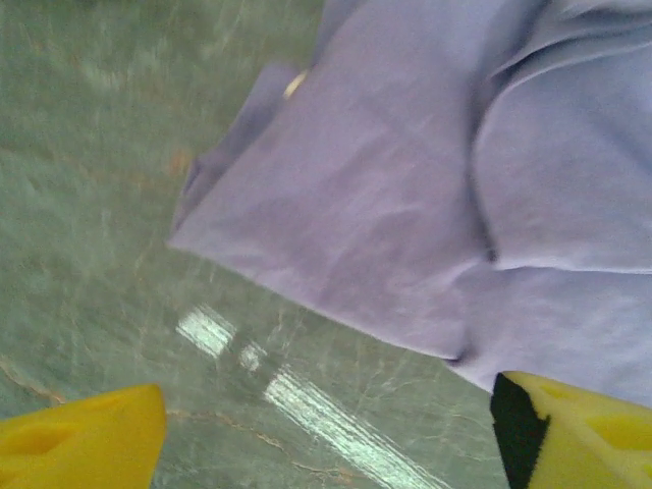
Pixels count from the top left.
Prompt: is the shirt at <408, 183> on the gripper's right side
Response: Yes.

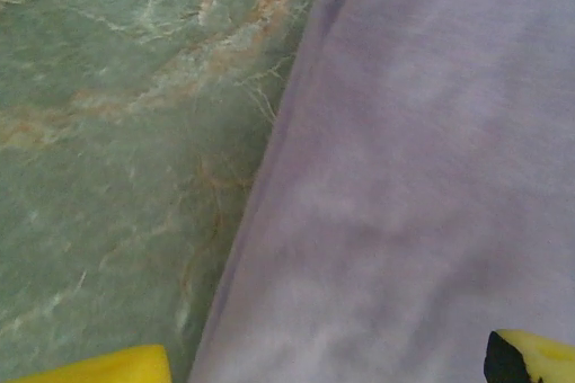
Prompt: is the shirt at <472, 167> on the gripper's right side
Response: Yes.

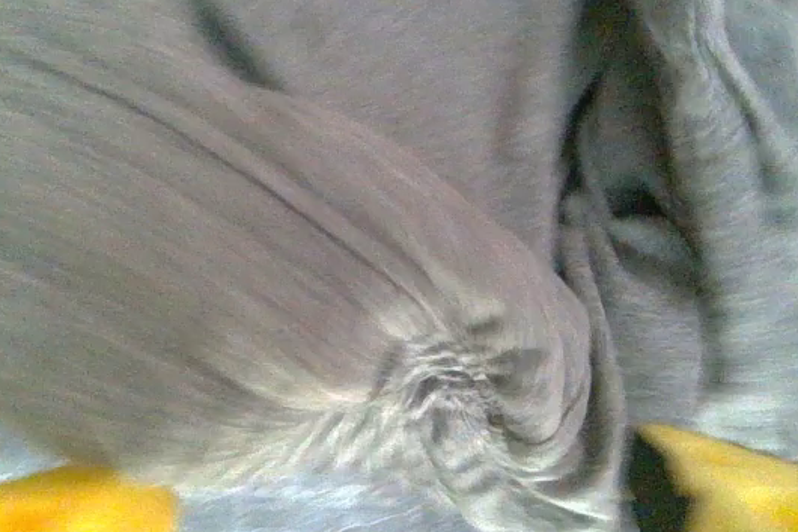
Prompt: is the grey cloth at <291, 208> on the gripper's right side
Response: No.

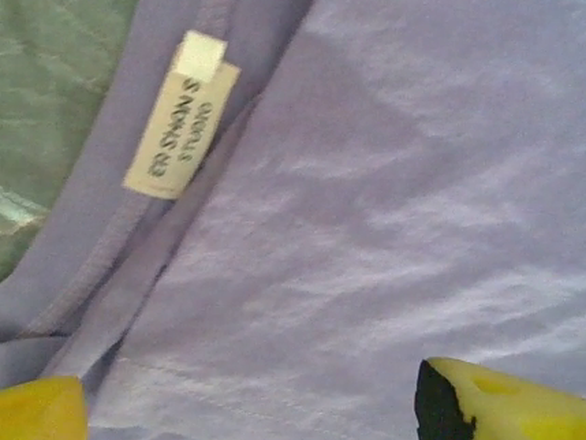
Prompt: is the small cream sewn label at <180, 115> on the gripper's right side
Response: No.

